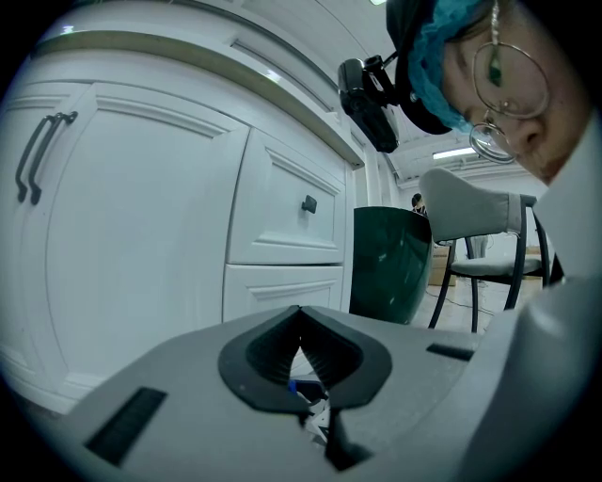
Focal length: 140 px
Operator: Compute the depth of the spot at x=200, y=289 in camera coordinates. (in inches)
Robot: 6.2 in.
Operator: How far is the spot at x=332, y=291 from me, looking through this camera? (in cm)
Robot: 34.9 cm.
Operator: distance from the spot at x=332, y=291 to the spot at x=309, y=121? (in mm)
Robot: 425 mm.
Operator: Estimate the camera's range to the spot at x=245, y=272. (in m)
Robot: 0.198 m.
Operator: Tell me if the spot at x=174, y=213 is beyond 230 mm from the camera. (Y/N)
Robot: N.
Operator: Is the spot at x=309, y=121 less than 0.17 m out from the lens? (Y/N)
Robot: N.
